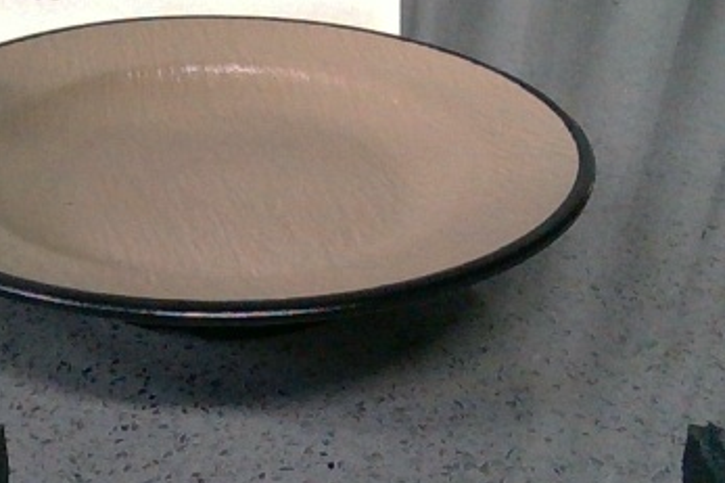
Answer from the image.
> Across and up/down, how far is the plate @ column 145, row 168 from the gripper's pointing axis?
Left by 4.9 cm; down by 5.0 cm
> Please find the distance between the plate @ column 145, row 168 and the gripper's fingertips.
Approx. 20.8 cm
